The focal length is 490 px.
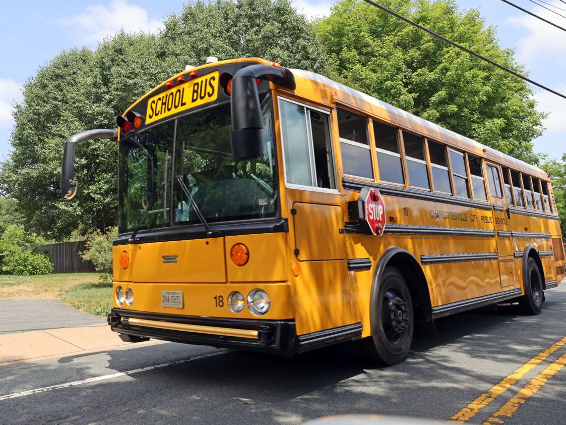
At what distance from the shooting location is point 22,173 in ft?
78.9

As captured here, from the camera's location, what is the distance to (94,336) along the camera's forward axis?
7.78 m

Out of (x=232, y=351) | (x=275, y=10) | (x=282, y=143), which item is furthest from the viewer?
(x=275, y=10)

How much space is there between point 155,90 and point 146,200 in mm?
1181

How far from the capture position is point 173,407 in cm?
398

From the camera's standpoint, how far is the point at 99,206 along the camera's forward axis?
22.1m

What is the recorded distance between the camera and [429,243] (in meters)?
6.10

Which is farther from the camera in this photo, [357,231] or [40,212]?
[40,212]

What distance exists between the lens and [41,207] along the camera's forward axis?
25720 millimetres

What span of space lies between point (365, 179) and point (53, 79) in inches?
1013

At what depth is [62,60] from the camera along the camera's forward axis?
26.6m

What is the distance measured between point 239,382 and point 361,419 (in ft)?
12.3

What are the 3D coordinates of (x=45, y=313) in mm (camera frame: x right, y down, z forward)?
(-5146, 2176, 10560)

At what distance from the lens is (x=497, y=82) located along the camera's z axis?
24304mm

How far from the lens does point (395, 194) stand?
5602 mm

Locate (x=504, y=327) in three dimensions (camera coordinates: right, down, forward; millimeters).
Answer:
(3554, 1846, 7849)

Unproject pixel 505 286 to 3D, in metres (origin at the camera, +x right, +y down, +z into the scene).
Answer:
(3.68, 1.23, 8.10)

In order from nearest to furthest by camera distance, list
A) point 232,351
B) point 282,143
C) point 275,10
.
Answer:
point 282,143 → point 232,351 → point 275,10

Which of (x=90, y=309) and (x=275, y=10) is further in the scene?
(x=275, y=10)

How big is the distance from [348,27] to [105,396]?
80.6ft

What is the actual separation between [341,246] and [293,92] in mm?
1470

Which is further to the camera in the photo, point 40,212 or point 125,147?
point 40,212

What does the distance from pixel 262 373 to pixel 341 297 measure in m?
1.34
